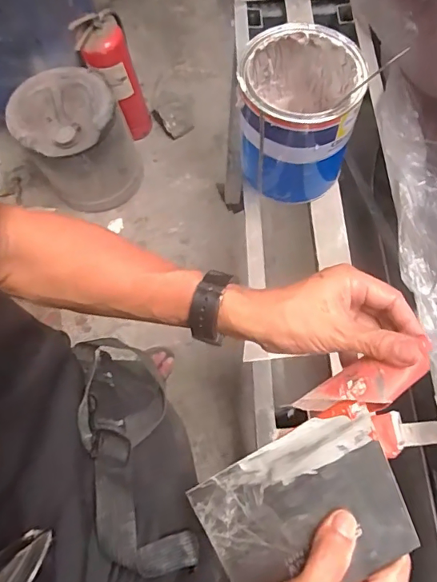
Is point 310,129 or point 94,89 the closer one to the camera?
point 310,129

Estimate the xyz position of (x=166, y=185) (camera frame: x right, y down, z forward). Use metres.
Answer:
(-0.184, -0.408, 1.708)

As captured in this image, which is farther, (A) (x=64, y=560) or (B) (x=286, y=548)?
(B) (x=286, y=548)

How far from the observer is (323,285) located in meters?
0.352

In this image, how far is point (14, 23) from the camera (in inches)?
49.38

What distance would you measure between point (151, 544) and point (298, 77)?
1.992ft

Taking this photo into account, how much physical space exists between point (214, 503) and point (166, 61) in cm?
204.4

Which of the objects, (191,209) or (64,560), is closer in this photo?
(64,560)

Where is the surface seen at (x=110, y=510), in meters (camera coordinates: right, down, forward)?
(-0.067, 0.139, 0.327)

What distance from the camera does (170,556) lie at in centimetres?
36.5

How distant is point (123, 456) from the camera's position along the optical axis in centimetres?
36.2

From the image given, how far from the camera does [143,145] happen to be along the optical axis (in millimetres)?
1817

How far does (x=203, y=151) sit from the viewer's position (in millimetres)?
1735

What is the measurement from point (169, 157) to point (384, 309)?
1538 mm

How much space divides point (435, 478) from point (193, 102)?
1.544 metres

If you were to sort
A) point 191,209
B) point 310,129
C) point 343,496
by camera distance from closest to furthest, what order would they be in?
1. point 343,496
2. point 310,129
3. point 191,209

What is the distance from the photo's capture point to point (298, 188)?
2.146 ft

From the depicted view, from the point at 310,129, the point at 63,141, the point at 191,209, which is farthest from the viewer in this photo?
the point at 191,209

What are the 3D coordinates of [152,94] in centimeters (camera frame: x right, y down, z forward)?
(-27.3, -84.8, 189.4)

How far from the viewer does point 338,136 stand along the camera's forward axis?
0.558 m

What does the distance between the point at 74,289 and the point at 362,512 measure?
26.9cm

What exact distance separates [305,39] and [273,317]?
1.401 ft

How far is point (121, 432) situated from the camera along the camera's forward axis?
37.3cm
